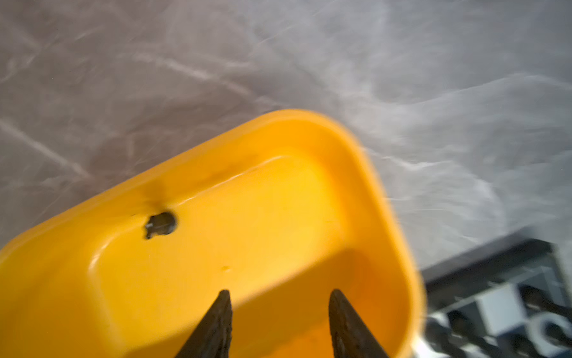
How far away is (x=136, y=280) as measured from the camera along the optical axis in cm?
18.1

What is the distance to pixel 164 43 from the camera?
19.2cm

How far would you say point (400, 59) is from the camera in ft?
0.66

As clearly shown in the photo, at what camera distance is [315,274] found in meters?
0.19

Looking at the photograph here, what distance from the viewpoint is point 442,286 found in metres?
0.18

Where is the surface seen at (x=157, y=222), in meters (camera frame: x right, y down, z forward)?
(-0.097, 0.031, 0.160)

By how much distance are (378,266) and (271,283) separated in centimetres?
8.8

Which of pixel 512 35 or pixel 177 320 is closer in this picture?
pixel 177 320

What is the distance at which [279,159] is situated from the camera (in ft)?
0.62

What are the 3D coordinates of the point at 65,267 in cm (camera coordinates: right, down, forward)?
(-16.7, 6.3, 15.9)

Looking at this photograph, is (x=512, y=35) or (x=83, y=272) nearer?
(x=83, y=272)

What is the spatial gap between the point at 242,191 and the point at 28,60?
0.22m

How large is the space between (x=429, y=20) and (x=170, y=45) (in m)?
0.24

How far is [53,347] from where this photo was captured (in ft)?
0.47

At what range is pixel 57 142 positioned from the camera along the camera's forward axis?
0.609 ft

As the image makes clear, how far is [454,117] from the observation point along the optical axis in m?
0.20

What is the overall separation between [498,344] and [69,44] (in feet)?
1.44

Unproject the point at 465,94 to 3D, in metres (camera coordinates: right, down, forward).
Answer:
(0.166, -0.073, 0.202)

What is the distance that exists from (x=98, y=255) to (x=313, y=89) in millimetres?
229

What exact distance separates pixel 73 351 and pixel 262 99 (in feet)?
0.76
